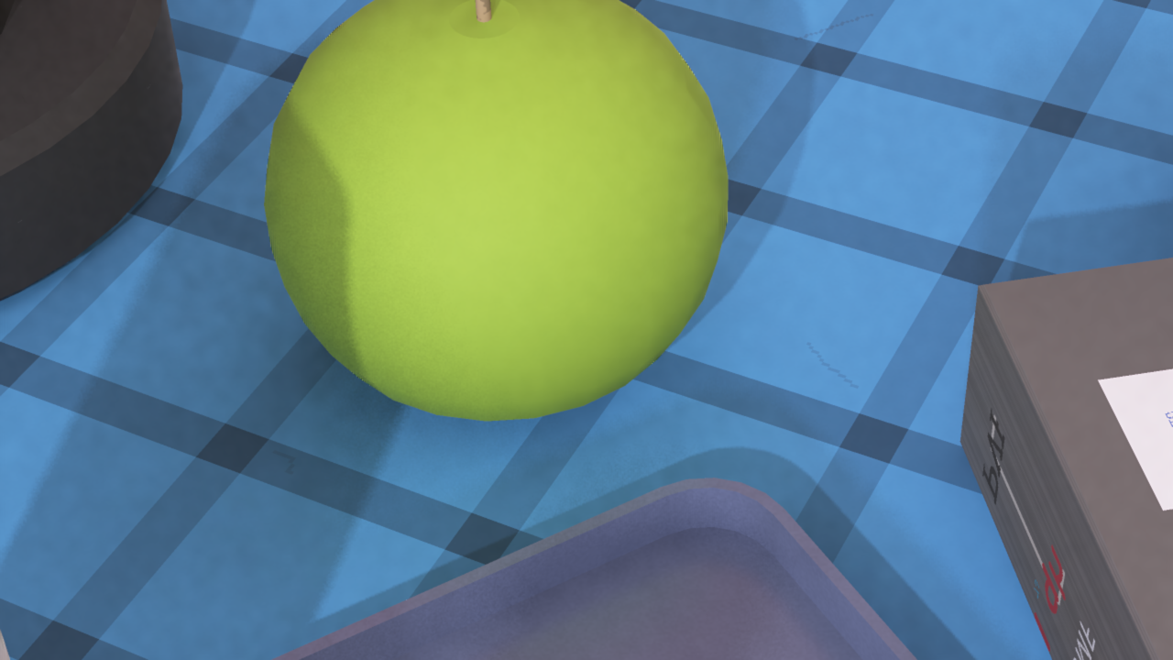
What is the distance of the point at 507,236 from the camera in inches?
14.09

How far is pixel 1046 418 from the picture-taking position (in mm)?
350

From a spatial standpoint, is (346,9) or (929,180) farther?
(346,9)

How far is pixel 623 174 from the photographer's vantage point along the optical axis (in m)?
0.363

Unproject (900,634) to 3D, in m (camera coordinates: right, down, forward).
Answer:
(0.052, 0.050, 0.369)

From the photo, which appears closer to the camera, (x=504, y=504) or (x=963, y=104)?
(x=504, y=504)

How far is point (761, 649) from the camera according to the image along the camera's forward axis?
14.32 inches

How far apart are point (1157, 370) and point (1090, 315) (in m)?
0.016

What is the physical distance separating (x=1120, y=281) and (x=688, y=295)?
7.2cm

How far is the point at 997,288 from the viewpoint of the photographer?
37.3 cm

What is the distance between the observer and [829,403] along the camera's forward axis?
1.343ft

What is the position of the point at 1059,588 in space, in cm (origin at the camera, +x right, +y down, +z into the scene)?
(7.5, 4.1, 35.3)

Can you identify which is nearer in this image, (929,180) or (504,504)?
(504,504)

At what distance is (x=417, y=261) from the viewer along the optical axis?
1.182 feet

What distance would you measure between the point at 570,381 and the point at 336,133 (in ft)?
0.187

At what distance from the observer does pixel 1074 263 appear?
436 mm

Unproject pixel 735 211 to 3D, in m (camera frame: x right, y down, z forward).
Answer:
(0.030, -0.024, 0.451)

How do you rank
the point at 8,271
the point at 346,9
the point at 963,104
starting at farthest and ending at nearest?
1. the point at 346,9
2. the point at 963,104
3. the point at 8,271

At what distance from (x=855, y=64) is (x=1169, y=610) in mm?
194

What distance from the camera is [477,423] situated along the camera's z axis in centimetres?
40.8

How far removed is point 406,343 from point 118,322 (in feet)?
0.286

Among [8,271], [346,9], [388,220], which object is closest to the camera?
[388,220]
